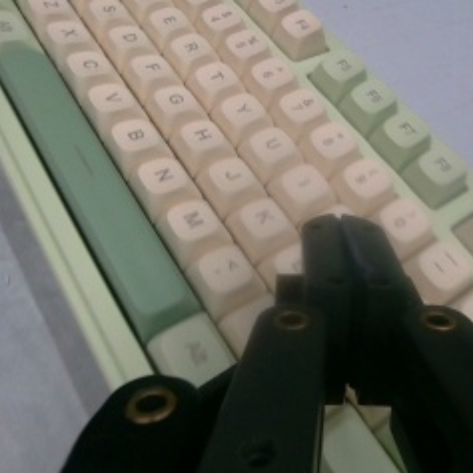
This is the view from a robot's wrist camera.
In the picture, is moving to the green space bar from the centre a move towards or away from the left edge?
Towards
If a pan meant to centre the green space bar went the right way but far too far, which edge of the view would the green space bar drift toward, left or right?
Right
